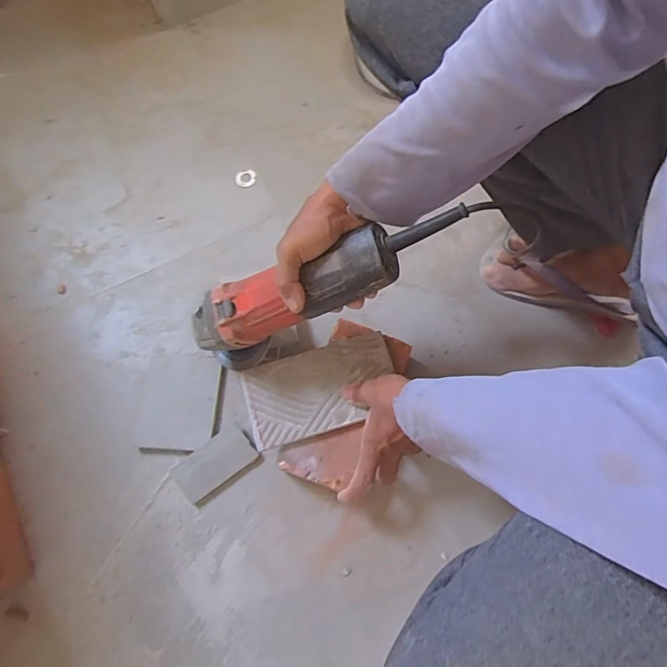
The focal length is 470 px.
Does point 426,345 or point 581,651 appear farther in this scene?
point 426,345

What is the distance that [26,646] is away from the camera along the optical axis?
1.659 ft

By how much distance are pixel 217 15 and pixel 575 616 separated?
3.035 ft

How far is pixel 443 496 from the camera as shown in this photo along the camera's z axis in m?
0.538

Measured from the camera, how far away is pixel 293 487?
555 mm

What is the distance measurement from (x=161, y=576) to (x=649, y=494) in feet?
1.631

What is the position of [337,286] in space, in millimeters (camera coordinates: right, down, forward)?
(3, -42, 422)

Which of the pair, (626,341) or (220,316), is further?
(626,341)

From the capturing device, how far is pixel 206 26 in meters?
0.785

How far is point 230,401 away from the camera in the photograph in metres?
0.586

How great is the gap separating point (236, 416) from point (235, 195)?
1.057 feet

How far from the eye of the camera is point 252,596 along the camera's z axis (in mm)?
520

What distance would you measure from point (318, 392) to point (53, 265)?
0.423 m

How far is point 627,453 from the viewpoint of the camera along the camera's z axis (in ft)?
0.783

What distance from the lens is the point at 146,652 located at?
50.4cm

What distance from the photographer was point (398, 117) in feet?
1.218

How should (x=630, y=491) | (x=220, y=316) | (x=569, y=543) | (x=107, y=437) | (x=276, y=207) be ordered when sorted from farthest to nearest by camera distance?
1. (x=276, y=207)
2. (x=107, y=437)
3. (x=220, y=316)
4. (x=569, y=543)
5. (x=630, y=491)

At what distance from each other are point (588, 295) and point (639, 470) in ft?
1.311

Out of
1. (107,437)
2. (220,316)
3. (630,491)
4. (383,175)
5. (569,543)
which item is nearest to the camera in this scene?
(630,491)

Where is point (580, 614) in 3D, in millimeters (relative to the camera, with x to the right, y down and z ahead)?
(131, 149, 251)

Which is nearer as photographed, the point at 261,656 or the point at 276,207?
the point at 261,656

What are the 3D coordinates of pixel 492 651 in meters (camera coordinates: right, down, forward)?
(0.086, 0.172, 0.256)

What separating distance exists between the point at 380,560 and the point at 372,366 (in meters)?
0.217
